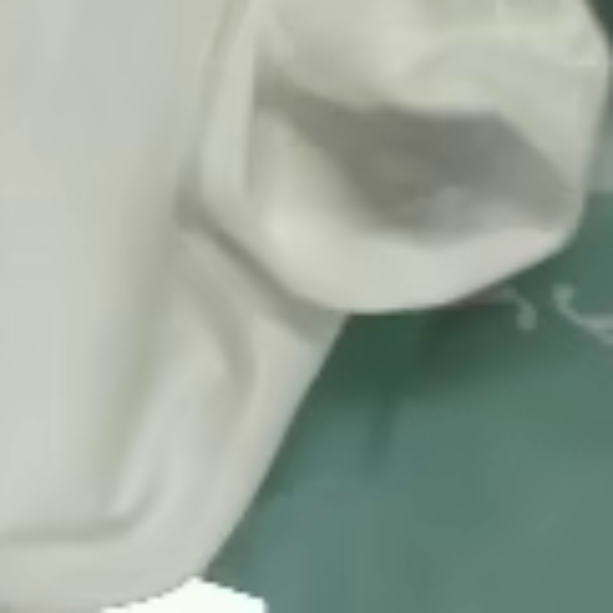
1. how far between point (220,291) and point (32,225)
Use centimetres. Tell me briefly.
The distance from point (220,291) to point (32,225) is 4.5 cm.
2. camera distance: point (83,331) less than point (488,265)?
no
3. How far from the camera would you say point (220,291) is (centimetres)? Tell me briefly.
The camera is separated from point (220,291) by 22.0 cm.
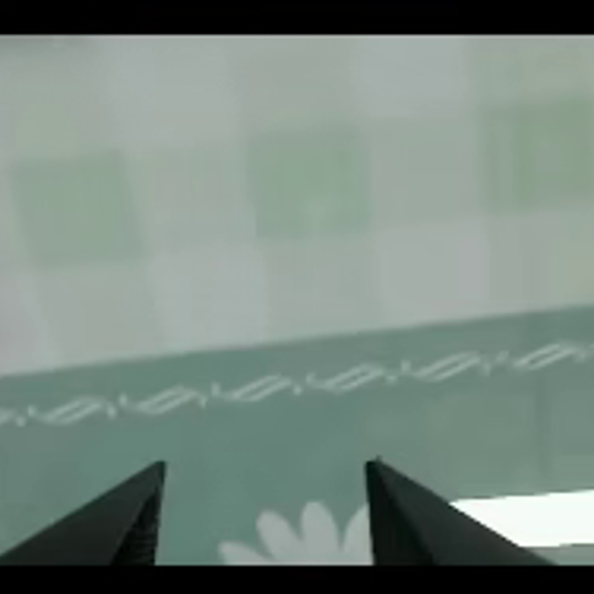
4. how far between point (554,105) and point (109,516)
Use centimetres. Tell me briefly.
The distance from point (554,105) to point (109,516) is 20.4 cm.
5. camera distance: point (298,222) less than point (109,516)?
no
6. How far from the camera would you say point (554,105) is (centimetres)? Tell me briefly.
The camera is separated from point (554,105) by 26.1 cm.
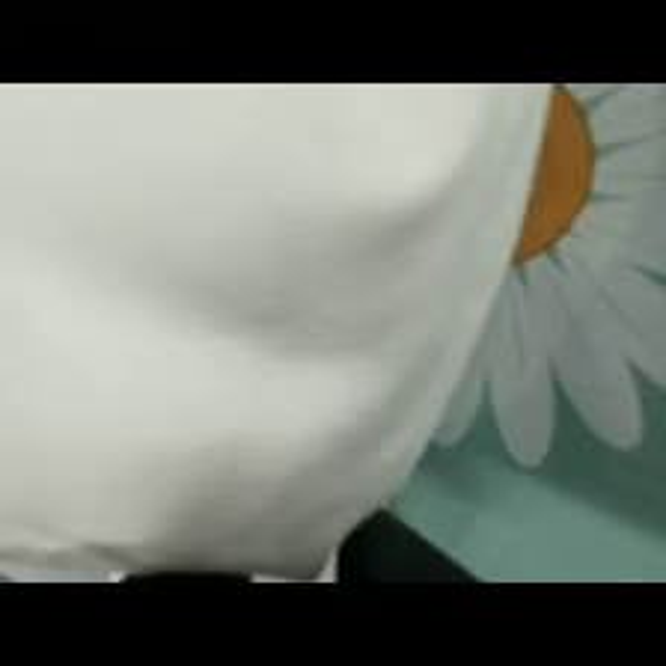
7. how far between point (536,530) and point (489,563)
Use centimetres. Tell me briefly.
The distance from point (536,530) to point (489,563) is 1.6 cm.
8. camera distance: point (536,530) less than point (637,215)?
no
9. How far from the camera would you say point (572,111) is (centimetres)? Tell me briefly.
The camera is separated from point (572,111) by 13.1 cm.
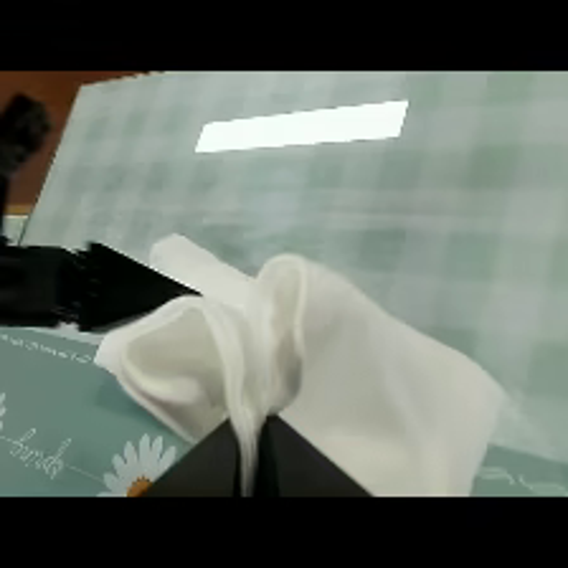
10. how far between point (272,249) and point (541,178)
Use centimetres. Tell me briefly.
The distance from point (272,249) to point (541,178) is 23.5 cm.
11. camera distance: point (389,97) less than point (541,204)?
no
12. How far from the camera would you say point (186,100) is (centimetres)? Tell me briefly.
The camera is separated from point (186,100) by 72.4 cm.
